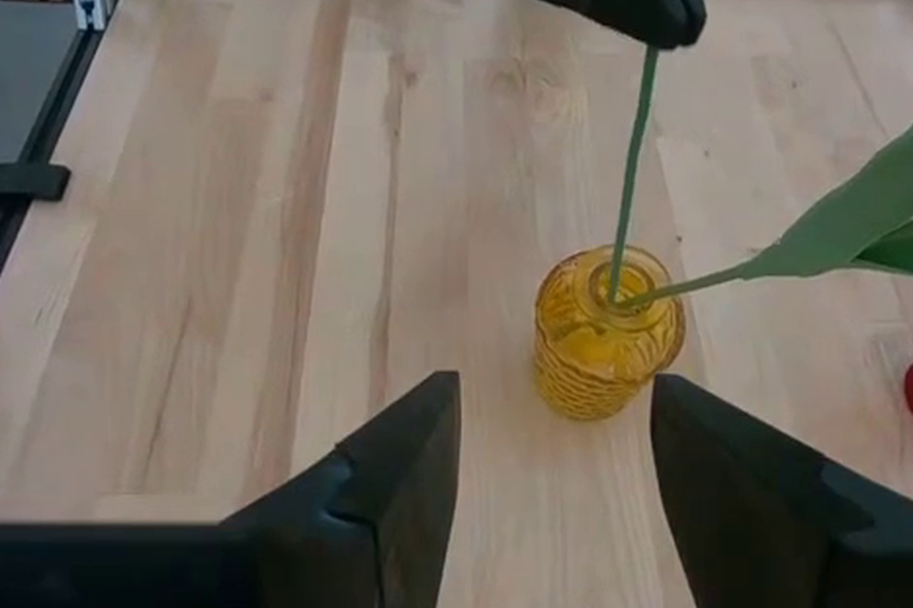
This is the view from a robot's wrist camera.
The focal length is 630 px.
The yellow vase — left of the gripper or not? Reply YES or NO.
Answer:
NO
How far should I advance the hand so its fingertips are level with the yellow vase? Answer in a sentence.
Answer:
To be level with the yellow vase, the gripper must still advance 152 mm.
